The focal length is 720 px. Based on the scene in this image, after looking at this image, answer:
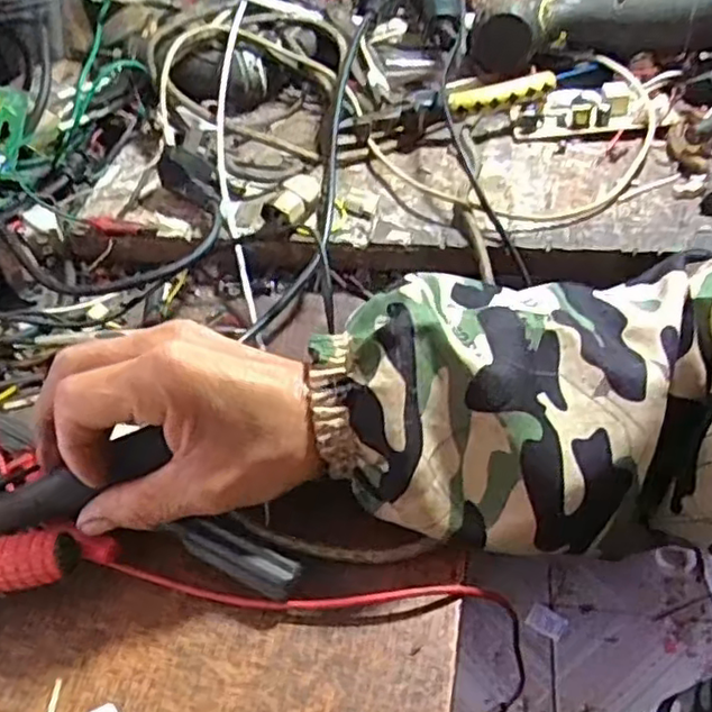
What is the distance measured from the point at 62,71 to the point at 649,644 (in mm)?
1056

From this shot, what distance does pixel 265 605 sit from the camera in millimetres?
312

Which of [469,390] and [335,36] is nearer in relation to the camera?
[469,390]

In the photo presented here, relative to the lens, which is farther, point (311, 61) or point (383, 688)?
point (311, 61)

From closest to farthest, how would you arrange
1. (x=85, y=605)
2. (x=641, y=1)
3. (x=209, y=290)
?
(x=85, y=605), (x=209, y=290), (x=641, y=1)

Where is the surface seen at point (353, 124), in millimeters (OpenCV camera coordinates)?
(-2, -166, 525)

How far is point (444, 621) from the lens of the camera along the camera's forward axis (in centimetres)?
30.6

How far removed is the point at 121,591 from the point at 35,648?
4.1 cm

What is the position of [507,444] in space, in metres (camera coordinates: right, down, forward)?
(0.065, 0.038, 0.311)

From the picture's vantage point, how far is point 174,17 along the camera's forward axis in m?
0.618

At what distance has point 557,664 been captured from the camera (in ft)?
3.430

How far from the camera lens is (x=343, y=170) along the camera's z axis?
514 millimetres

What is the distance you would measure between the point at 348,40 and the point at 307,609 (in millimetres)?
447

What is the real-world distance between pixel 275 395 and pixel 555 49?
0.391 m

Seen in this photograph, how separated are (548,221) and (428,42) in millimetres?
211

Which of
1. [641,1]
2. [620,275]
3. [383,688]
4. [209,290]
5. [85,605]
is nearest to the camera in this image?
[383,688]

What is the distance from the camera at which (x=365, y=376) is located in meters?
0.314

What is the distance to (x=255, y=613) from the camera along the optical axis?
1.029 feet

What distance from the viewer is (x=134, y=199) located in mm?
505

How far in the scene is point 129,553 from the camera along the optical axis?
334 millimetres

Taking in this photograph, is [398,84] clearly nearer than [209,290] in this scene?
No

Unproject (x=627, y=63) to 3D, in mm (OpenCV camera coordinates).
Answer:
(206, -222, 558)

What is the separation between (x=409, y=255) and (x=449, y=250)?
1.00 inches
